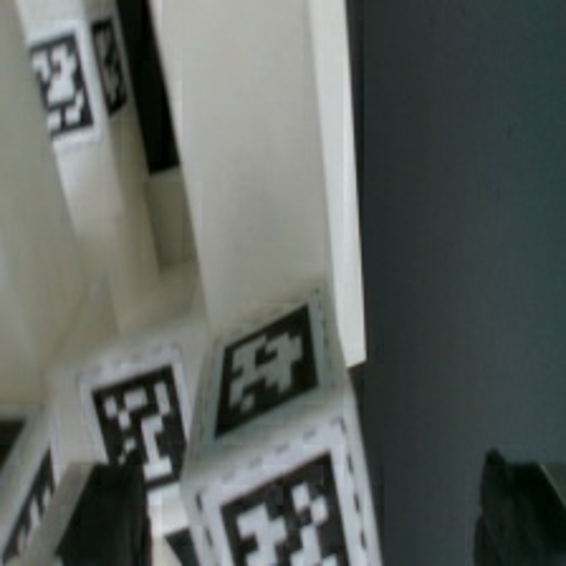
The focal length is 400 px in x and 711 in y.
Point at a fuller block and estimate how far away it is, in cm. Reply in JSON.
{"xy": [274, 473], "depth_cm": 6.6}
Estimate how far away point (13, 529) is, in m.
0.07
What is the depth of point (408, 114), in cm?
18.9
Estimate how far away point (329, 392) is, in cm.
6.7
